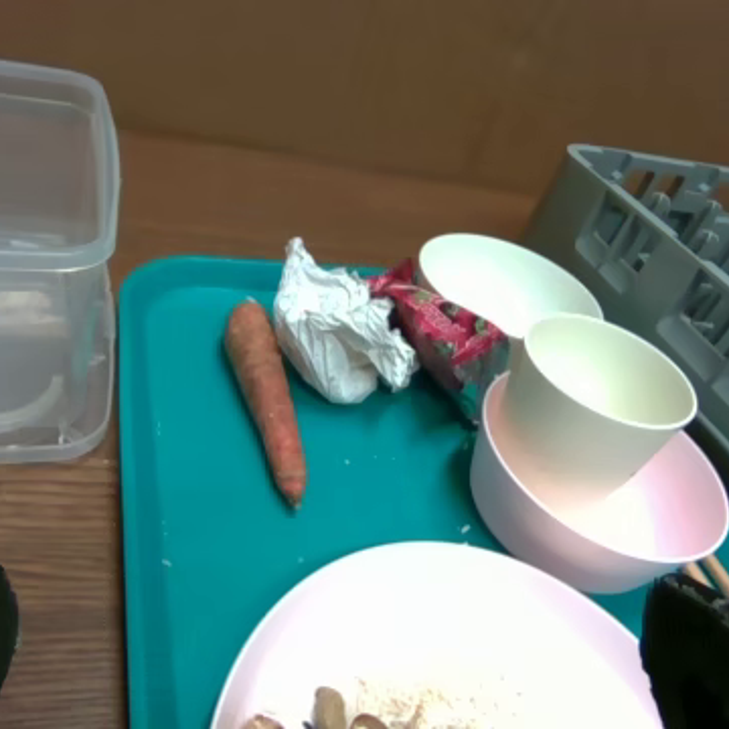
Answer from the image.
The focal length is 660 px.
To slide the orange carrot toward the centre of the photo, which side of it should you push on, right or left?
Left

I want a half-size crop that excludes the orange carrot. Which half do I discard, right or left?
Left

